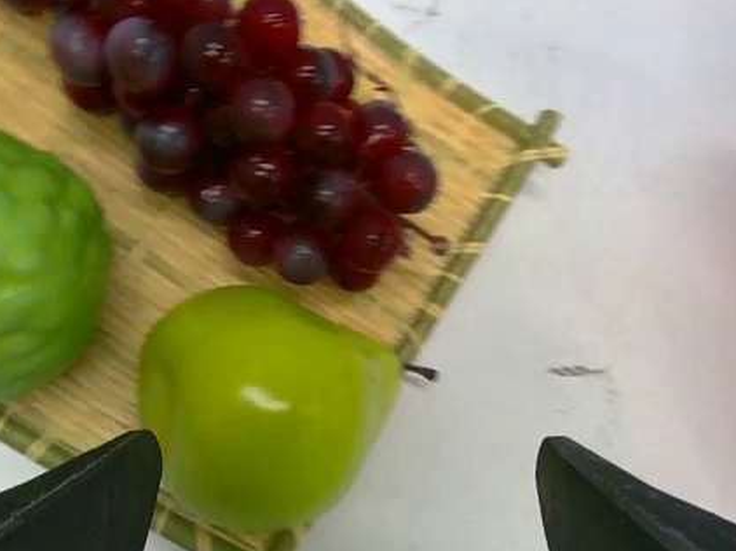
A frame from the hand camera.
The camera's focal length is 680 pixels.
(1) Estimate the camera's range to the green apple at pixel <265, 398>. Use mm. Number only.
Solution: 174
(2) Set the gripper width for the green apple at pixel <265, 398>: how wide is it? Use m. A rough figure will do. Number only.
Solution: 0.07
